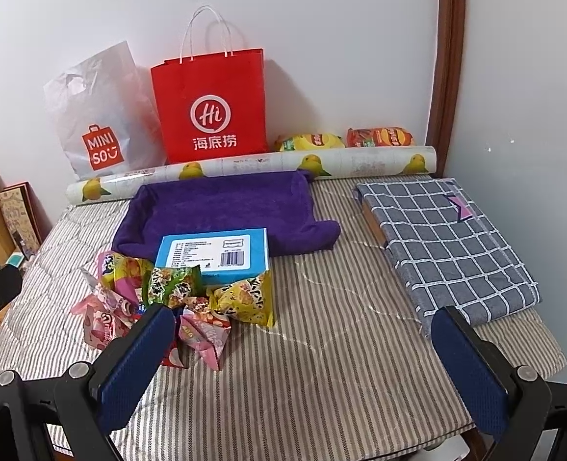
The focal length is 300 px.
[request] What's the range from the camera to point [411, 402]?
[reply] Roughly 27.6 centimetres
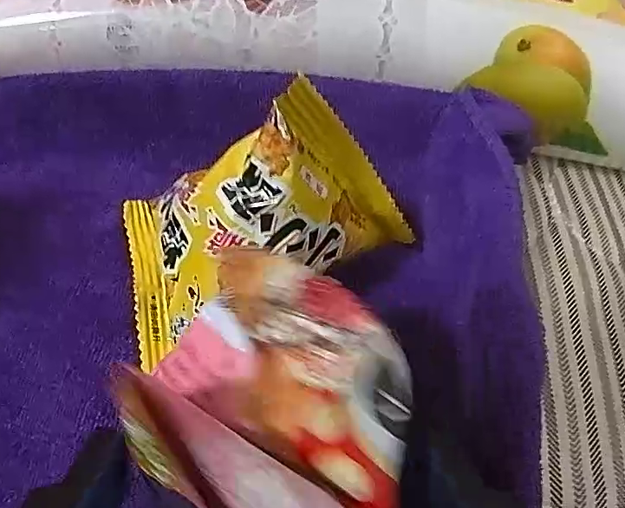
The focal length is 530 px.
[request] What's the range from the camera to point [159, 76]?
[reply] Roughly 18.6 centimetres
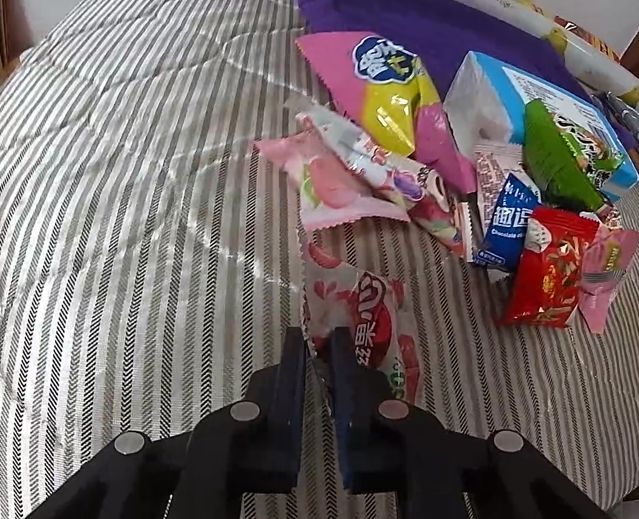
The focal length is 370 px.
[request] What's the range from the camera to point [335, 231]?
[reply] Roughly 18.2 centimetres
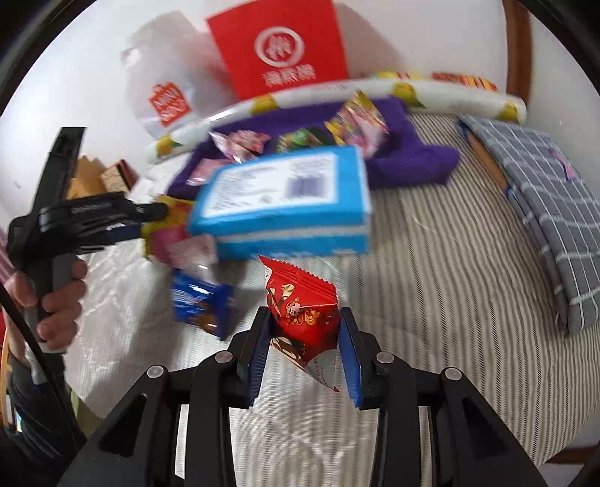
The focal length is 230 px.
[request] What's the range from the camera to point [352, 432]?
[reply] Roughly 12.0 centimetres
